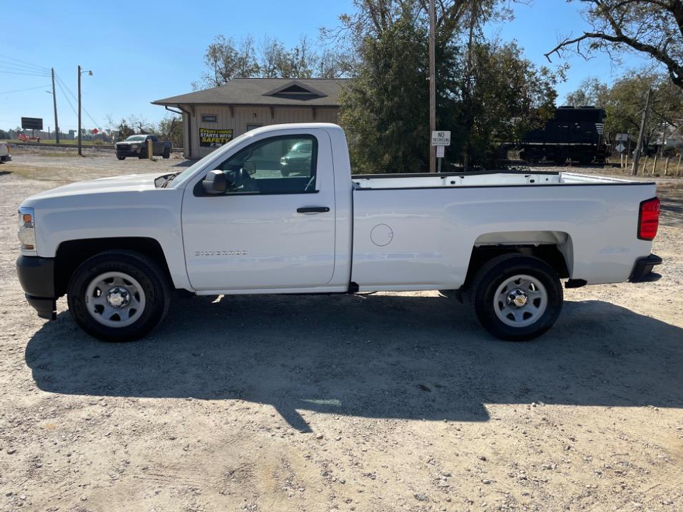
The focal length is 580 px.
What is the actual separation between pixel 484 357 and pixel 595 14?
19185 millimetres

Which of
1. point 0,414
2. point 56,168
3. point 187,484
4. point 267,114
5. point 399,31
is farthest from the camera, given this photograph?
point 267,114

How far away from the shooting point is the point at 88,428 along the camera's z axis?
3.83 meters

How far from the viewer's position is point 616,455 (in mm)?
3609

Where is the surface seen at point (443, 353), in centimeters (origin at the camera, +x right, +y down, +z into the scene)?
(91, 87, 516)

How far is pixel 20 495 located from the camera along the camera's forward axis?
3123 millimetres

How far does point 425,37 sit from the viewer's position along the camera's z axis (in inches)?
718

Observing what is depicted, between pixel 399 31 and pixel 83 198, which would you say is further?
pixel 399 31

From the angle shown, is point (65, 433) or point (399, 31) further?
point (399, 31)

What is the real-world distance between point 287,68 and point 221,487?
5953cm

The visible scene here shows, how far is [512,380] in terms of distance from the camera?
15.2 feet

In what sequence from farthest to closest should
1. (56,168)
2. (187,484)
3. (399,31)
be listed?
(56,168), (399,31), (187,484)

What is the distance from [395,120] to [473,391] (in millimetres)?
14601

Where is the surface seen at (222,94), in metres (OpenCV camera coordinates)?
(-6.84, -9.31, 33.49)

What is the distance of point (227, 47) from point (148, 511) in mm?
64046

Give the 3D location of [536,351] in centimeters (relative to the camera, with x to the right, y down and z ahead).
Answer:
(177, 87, 528)

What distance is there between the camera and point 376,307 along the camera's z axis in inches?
257

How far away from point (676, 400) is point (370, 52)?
52.6ft

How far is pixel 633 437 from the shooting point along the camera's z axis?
12.6 feet

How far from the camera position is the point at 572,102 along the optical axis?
6528 centimetres

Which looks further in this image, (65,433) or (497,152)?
(497,152)

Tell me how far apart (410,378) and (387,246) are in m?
1.21

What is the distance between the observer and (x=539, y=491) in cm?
322
